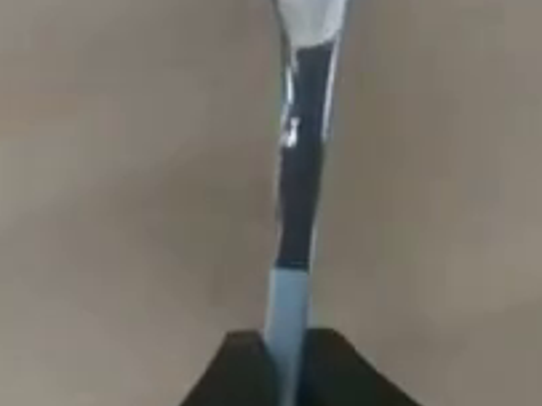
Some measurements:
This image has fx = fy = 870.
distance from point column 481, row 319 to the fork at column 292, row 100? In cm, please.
3.9 cm.
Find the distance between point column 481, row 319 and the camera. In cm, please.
11.7 cm.
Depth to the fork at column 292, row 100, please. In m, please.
0.105 m.
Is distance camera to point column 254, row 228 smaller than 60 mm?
No.
